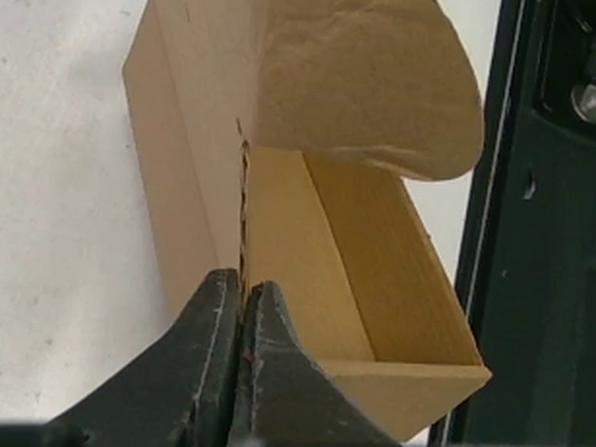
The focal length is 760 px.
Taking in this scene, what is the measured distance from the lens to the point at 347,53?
4.33 inches

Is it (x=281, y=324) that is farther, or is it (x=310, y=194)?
(x=310, y=194)

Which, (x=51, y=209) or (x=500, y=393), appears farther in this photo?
(x=500, y=393)

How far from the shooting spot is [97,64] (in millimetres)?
395

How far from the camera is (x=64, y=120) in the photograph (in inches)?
14.93

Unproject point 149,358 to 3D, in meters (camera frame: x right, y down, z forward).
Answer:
(-0.019, 0.017, 0.098)

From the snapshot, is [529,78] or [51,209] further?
[529,78]

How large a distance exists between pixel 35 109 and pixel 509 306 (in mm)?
277

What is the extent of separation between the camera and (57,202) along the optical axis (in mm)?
364

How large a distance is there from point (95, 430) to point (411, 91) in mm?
68

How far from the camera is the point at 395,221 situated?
0.982 ft

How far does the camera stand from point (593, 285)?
1.498ft

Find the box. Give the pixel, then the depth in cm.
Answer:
(312, 84), 11.3 cm

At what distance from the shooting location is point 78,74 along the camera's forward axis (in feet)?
1.280

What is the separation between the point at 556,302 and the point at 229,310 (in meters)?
0.361

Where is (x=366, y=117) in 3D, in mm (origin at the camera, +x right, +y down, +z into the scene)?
(10, -16, 118)

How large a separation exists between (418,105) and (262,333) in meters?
0.042

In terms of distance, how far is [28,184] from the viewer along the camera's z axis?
362mm
